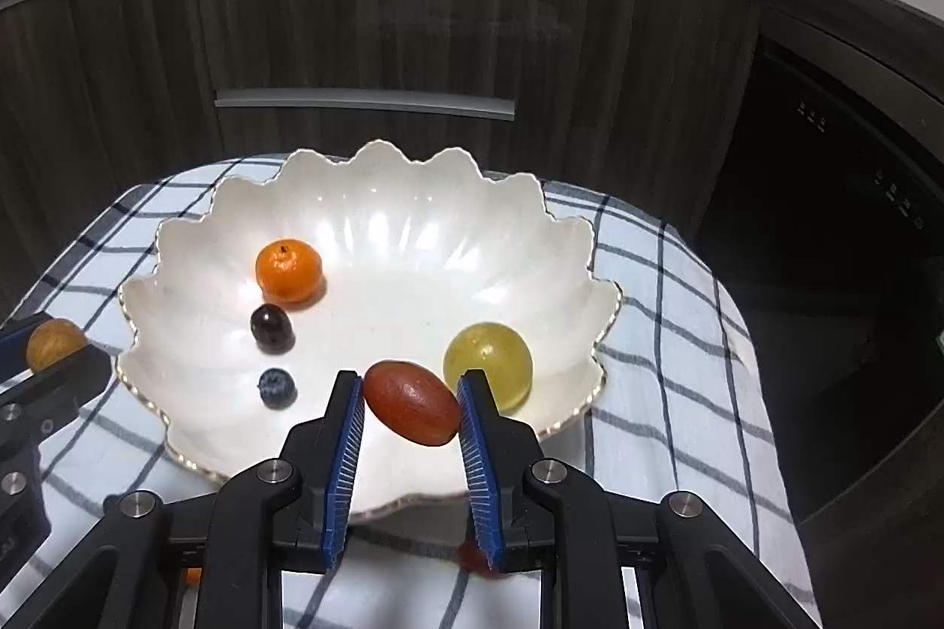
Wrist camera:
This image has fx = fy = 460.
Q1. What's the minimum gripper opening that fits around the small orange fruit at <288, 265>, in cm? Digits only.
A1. 4.5

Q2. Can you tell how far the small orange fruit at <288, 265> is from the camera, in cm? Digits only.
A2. 29.4

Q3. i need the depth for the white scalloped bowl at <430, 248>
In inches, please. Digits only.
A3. 13.6

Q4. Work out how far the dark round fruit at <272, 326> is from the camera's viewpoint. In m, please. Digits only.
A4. 0.270

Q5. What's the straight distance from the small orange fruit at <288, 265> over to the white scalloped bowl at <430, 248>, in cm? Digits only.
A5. 10.8

